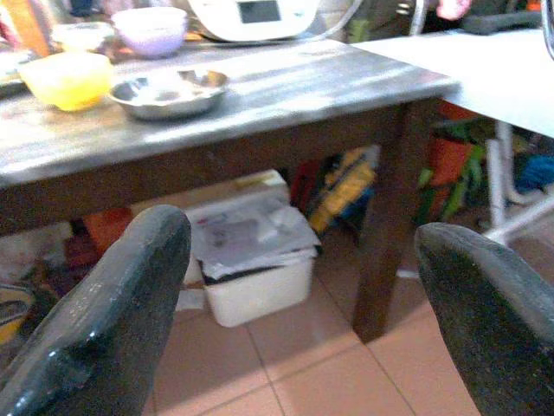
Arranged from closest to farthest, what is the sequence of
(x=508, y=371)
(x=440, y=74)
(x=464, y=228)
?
1. (x=508, y=371)
2. (x=464, y=228)
3. (x=440, y=74)

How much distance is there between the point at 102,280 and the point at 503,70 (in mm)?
652

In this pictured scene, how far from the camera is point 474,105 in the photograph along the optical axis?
52.4 centimetres

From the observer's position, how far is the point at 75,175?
0.40 metres

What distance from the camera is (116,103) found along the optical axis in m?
0.48

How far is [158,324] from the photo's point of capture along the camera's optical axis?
0.255 ft

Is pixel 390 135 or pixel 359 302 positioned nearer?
pixel 390 135

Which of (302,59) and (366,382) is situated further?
(366,382)

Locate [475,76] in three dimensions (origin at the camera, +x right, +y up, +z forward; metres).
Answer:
(0.291, 0.192, 0.527)

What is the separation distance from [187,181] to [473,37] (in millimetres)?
687

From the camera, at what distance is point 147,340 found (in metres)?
0.07

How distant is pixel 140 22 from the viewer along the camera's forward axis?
0.66 meters

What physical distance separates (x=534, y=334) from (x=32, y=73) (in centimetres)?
53.7

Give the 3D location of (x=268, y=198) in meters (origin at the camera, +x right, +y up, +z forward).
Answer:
(-0.033, 0.024, 1.043)

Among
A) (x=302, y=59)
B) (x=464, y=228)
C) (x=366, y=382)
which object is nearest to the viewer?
(x=464, y=228)

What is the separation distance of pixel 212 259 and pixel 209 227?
4.62 inches

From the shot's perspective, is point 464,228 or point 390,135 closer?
point 464,228

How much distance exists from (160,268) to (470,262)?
6.8cm

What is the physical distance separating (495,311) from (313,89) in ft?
1.56

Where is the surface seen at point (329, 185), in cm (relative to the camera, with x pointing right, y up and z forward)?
(14.2, 6.1, 102.2)

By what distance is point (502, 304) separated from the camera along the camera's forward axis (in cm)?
6.7

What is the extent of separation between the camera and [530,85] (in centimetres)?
48.4

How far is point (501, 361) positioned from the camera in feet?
0.22
